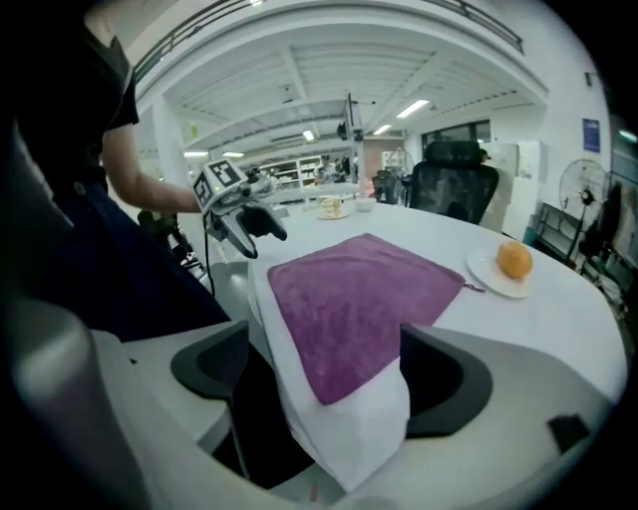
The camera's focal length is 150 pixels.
Which is more close to camera, the spot at pixel (348, 249) or the spot at pixel (430, 166)? Answer: The spot at pixel (348, 249).
the depth at the spot at pixel (221, 293), in inches? Roughly is fine. Answer: Roughly 55 inches.
What distance is there between the spot at pixel (320, 313) and the spot at pixel (426, 241), in inches? Roughly is fine. Answer: Roughly 13 inches.
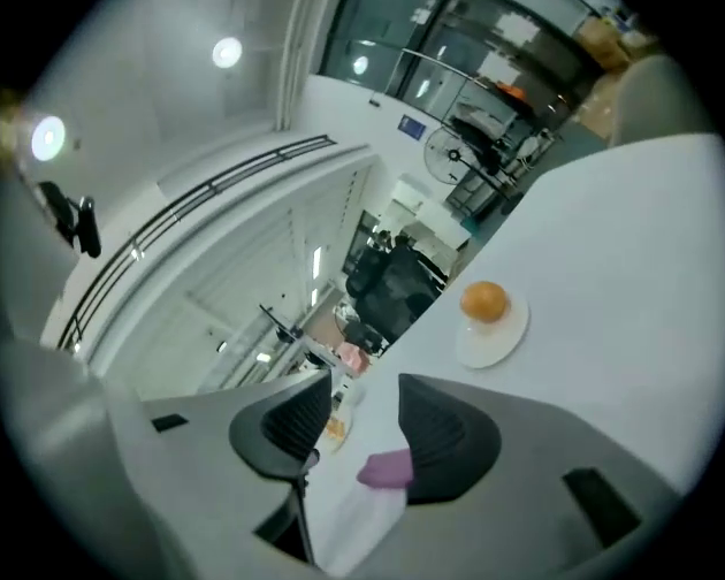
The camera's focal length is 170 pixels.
Which is more close to camera, the spot at pixel (433, 351) or the spot at pixel (219, 294)? Answer: The spot at pixel (433, 351).
the depth at the spot at pixel (500, 174), in inches? Roughly is fine. Answer: Roughly 78 inches.
What distance is there between the spot at pixel (433, 351) and the spot at pixel (468, 234), in inches? Roughly is fine. Answer: Roughly 125 inches.
